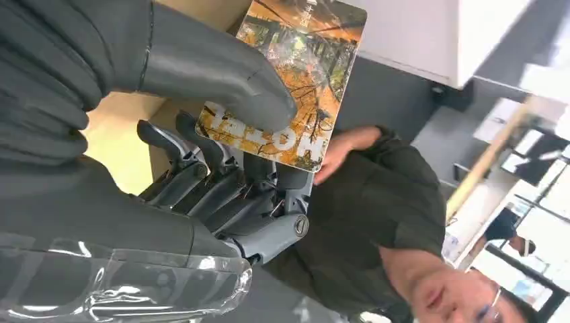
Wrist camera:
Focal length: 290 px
Prompt: Work out how far the spot at pixel (242, 136) is from the camera's viewpoint. Round it.
Response: 12 cm

